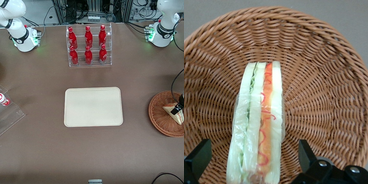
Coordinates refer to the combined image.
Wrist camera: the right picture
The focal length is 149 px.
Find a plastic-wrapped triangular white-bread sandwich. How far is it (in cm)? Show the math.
Position in the image: (258, 126)
Edge pixels: (233, 120), (284, 126)
Span in pixels = √((284 - 233)² + (126 - 120)²) = 51 px
Physical span ≈ 5.5 cm
Distance from the camera = focal length × physical span / span in pixels = 149 × 5.5 / 51 = 16.1 cm
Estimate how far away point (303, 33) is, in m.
0.194
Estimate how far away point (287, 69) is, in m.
0.231
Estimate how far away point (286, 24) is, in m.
0.188
